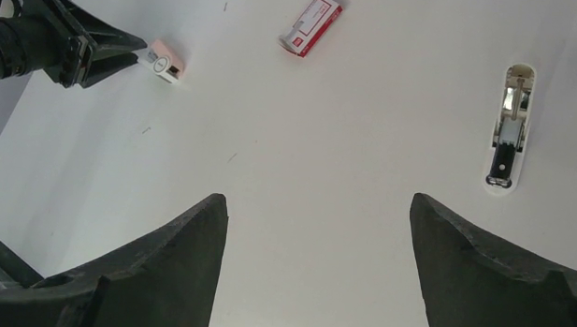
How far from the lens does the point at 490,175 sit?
30.9 centimetres

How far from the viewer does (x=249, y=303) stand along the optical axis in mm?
393

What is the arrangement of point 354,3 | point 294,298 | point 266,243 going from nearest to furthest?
point 294,298, point 266,243, point 354,3

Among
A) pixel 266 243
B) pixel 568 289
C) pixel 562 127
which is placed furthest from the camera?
pixel 266 243

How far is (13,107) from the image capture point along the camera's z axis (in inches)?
29.09

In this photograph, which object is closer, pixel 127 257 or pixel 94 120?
pixel 127 257

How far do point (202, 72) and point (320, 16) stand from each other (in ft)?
0.552

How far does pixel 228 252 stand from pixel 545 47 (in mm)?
352

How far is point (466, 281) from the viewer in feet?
0.298

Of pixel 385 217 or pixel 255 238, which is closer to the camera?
pixel 385 217

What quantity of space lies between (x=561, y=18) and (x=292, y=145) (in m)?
0.271

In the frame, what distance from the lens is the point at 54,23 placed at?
17.40 inches

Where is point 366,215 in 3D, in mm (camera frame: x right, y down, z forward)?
(71, 46, 360)

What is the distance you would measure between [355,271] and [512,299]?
11.49 inches

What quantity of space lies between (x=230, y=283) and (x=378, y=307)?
0.498ft

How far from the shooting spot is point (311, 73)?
42.9 centimetres

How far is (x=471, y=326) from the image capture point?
0.289 feet

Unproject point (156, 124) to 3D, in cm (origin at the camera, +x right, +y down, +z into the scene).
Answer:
(-16.5, -5.0, 52.1)

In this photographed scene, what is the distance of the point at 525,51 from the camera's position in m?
0.330

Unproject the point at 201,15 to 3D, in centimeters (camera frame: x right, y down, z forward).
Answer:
(-11.3, -19.5, 53.6)

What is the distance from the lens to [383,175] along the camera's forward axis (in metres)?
0.362

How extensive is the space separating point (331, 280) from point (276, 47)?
0.866 ft

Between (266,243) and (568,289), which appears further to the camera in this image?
(266,243)
